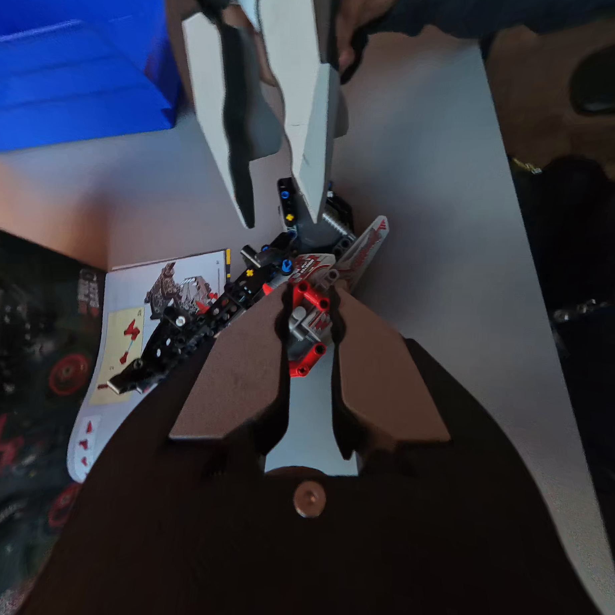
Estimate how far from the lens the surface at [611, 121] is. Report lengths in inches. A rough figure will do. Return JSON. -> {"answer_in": 35}
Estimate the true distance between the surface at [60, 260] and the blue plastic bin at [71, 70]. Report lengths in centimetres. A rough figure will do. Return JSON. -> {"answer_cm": 16}
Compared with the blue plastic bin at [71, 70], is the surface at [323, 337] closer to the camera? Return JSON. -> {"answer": true}
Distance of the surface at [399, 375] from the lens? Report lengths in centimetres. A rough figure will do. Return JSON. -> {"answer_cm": 8}
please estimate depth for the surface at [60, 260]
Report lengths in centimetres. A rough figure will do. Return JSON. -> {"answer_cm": 23}
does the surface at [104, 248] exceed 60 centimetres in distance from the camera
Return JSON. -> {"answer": false}
